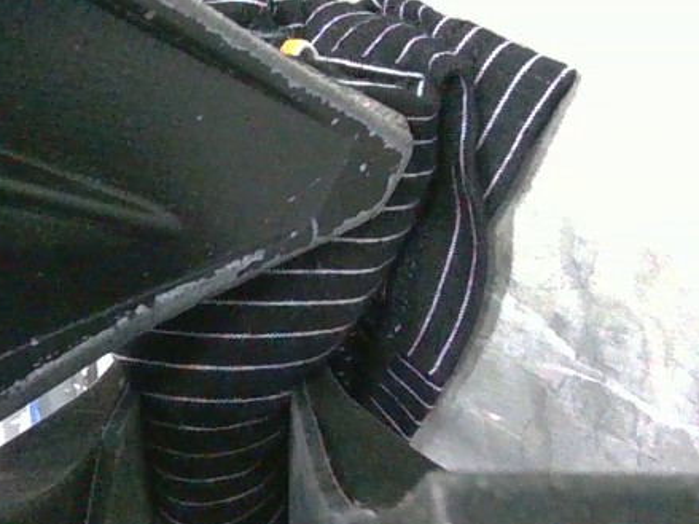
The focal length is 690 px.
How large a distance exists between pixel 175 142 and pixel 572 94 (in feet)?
0.198

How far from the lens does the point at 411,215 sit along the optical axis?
10.7cm

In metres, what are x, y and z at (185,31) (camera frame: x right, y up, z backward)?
(-0.016, 0.022, -0.066)

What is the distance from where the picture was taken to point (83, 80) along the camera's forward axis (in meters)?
0.063

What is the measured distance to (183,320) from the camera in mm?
99

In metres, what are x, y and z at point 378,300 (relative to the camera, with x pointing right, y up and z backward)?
(0.004, -0.006, -0.119)

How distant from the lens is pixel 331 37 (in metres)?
0.114

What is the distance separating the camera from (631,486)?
0.036 meters

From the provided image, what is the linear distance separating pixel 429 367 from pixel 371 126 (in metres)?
0.046

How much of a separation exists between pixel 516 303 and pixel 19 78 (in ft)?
0.281

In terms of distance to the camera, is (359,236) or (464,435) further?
(464,435)

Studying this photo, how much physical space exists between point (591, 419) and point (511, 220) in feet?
0.109

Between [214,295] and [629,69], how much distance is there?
2.50 inches

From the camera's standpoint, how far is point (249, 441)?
0.086 m

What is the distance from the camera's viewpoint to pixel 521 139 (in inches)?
4.18

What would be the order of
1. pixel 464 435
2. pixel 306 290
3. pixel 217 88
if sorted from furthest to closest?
pixel 464 435, pixel 306 290, pixel 217 88

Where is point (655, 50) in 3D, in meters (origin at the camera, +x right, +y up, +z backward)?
(0.039, 0.028, -0.096)

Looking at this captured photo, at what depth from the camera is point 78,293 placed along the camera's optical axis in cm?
7.7

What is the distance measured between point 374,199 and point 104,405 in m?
0.049

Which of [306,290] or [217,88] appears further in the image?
[306,290]

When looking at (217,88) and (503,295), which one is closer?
(217,88)

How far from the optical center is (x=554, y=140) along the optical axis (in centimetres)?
10.8

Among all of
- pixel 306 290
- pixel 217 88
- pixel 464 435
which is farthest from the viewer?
pixel 464 435
